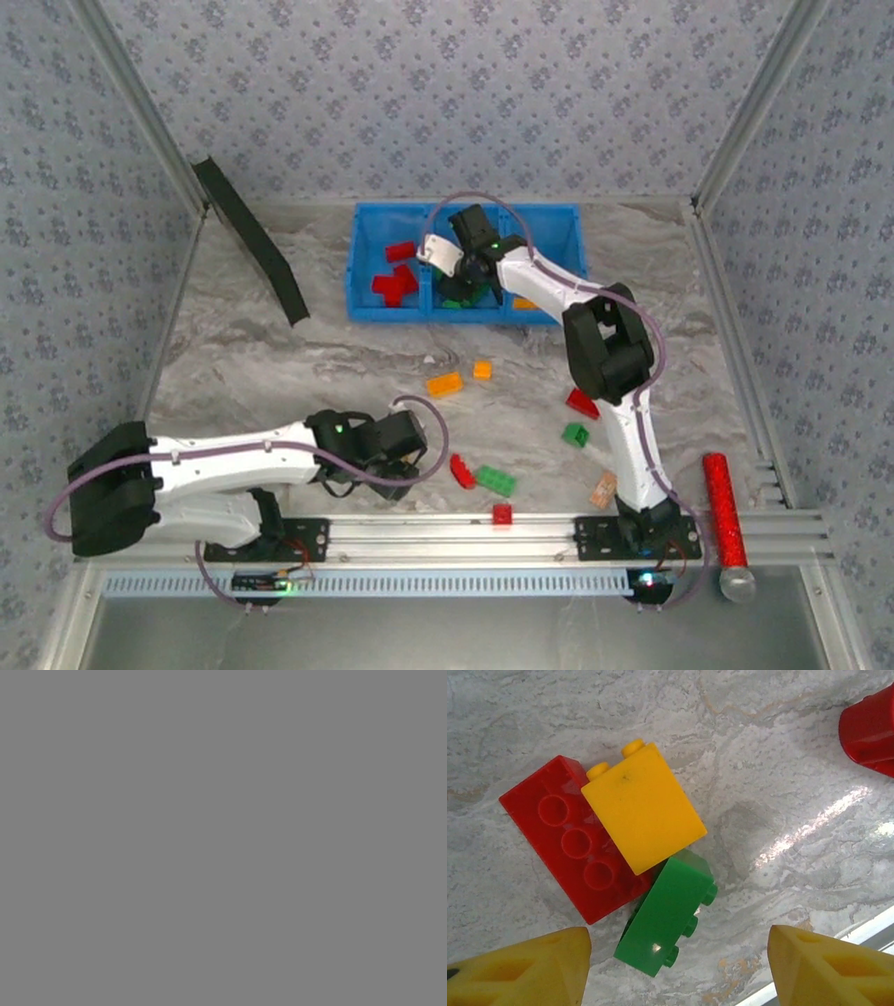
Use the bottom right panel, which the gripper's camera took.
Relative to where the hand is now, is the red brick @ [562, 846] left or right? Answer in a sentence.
The red brick @ [562, 846] is positioned to the gripper's left.
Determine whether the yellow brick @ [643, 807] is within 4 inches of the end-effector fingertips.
yes
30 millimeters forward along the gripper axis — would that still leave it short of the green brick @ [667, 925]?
no
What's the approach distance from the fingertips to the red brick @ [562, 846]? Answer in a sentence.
In the gripper's forward direction, the gap from the tips to the red brick @ [562, 846] measures 3.1 centimeters.
